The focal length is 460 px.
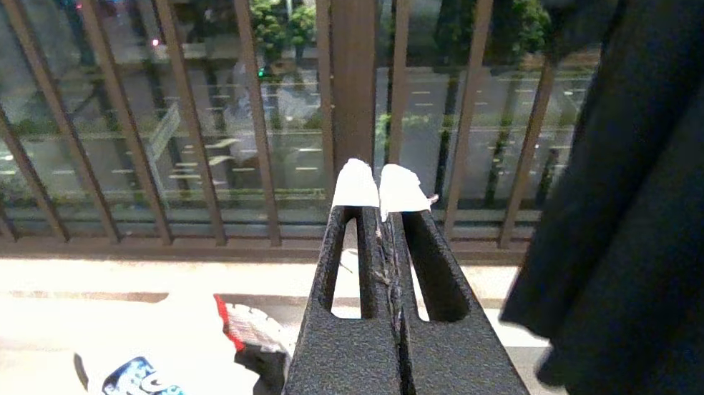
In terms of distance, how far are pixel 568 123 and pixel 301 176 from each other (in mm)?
536

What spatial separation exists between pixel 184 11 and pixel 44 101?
34.8cm

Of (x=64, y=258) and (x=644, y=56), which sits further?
(x=64, y=258)

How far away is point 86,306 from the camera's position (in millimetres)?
1059

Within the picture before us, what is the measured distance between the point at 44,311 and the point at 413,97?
971 mm

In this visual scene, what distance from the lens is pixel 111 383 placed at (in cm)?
77.0

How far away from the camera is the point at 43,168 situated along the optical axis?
96.4cm

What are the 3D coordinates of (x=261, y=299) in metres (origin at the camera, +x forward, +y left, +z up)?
(1.046, 0.208, -0.232)

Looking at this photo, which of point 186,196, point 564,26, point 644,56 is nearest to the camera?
point 644,56

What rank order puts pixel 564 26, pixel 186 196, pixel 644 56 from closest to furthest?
pixel 644 56 → pixel 564 26 → pixel 186 196

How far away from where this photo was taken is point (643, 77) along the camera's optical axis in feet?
1.315

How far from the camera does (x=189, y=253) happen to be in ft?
3.609

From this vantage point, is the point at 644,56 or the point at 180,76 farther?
the point at 180,76

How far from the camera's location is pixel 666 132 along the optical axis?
40.0cm

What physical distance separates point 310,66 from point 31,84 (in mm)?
526

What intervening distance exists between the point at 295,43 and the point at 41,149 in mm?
586

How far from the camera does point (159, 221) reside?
1.042 metres

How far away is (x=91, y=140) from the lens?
92.0cm

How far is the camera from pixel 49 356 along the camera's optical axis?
121.6cm

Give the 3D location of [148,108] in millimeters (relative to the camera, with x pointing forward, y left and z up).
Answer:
(877, 395, 173)

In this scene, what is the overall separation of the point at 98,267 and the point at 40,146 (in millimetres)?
354

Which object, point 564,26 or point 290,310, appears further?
point 290,310

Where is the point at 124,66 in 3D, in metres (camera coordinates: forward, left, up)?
(0.823, 0.416, 0.238)
